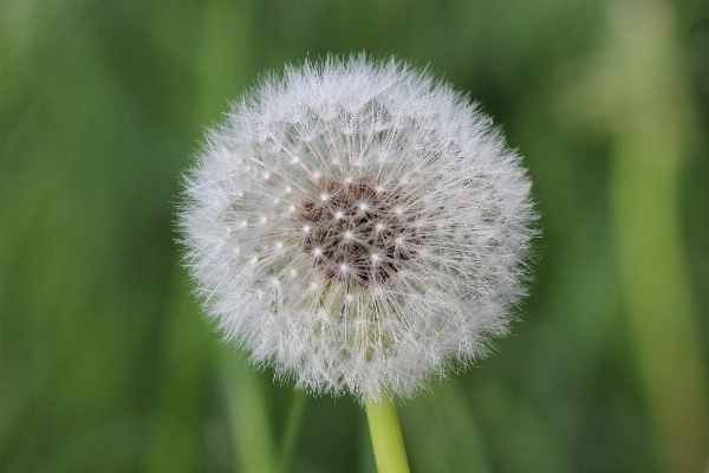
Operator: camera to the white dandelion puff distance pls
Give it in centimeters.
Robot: 10.9 cm
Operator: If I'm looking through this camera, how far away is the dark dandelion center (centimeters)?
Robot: 10.9 cm
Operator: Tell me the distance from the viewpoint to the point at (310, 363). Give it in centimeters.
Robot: 11.1 cm
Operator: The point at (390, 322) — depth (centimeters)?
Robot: 10.8 cm
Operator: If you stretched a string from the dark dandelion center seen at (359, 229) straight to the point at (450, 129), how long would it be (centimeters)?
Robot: 1.8 cm
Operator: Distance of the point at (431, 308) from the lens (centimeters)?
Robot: 10.9 cm
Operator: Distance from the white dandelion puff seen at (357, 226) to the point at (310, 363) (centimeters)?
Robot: 1.8 cm
